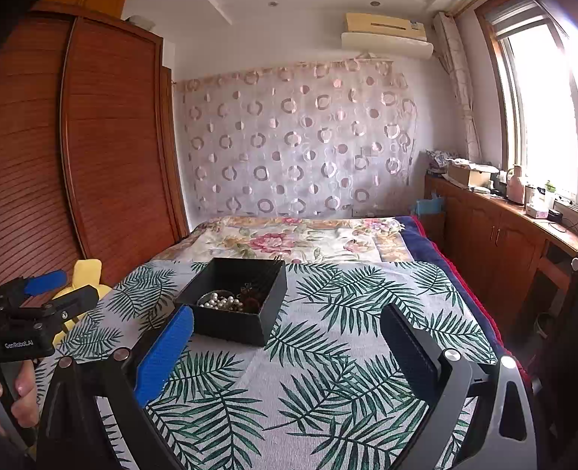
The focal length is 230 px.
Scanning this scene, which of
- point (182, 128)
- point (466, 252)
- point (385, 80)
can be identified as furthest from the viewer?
point (182, 128)

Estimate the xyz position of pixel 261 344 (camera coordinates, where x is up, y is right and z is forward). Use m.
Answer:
(-0.135, -0.034, 0.262)

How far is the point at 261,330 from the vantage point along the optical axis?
251 mm

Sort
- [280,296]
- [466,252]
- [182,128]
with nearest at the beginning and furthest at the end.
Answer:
[280,296], [466,252], [182,128]

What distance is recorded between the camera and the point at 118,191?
0.896 meters

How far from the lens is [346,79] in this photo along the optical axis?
5.588 feet

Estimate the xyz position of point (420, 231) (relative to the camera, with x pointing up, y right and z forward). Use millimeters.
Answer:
(25, 781, 1212)

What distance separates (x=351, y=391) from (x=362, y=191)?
6.764 ft

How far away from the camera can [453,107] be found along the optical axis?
1587 mm

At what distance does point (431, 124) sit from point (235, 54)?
79.75 inches

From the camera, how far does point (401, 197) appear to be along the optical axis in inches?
79.07

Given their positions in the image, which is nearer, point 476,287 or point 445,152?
point 476,287

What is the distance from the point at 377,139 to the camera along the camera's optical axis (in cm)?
186.4

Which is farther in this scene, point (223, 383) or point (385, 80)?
point (385, 80)

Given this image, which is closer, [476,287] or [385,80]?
[476,287]

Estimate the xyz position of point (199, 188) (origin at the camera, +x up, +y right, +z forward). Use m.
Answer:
(0.490, -0.934, 2.254)

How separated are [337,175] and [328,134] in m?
0.395

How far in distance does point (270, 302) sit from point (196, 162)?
2.251 metres

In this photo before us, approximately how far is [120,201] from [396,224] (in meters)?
1.563

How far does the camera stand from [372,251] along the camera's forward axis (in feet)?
3.502

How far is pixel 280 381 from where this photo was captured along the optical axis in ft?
0.704

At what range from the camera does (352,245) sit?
1148mm

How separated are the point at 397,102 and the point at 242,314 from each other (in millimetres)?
2228
